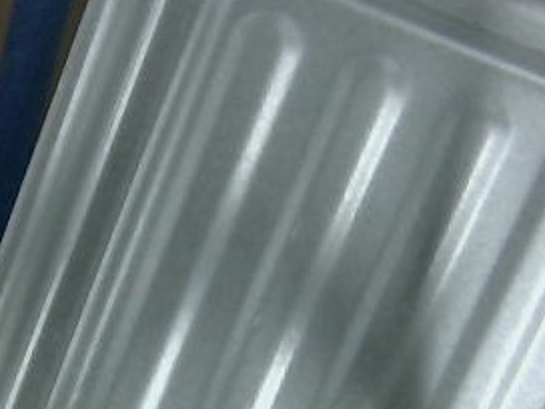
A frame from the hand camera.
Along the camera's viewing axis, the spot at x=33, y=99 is 16.7cm out.
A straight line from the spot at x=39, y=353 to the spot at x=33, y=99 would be 4.7cm long.
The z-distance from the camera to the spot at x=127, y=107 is 16.3cm.
